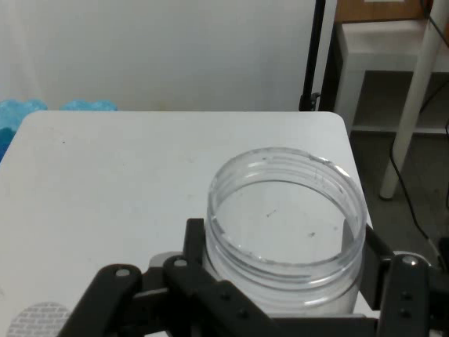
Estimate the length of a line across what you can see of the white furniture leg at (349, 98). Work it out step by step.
Physical span ≈ 6.1 cm
Endpoints: (337, 96), (358, 101)
Span in the image = √((358 - 337)² + (101 - 96)²) = 22 px
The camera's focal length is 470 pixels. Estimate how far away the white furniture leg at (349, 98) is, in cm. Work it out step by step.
Distance from the camera = focal length · physical span / span in the image = 470 · 6.1 / 22 = 130.3 cm
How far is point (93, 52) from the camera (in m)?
1.254
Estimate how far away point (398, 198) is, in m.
1.441
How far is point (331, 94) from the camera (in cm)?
161.3
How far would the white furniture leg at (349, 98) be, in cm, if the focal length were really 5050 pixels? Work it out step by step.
Distance from the camera = focal length · physical span / span in the image = 5050 · 6.1 / 22 = 1400.2 cm
